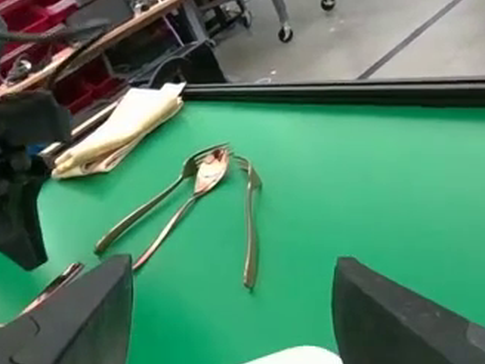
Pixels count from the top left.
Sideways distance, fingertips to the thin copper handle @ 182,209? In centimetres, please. Left by 1.5 cm.
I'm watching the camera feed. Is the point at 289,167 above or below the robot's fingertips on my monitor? Above.
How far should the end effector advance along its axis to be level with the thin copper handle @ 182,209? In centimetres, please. Around 32.5 cm.
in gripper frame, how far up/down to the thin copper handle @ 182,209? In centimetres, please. Down by 12.3 cm.
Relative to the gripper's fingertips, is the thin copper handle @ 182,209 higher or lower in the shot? Higher.
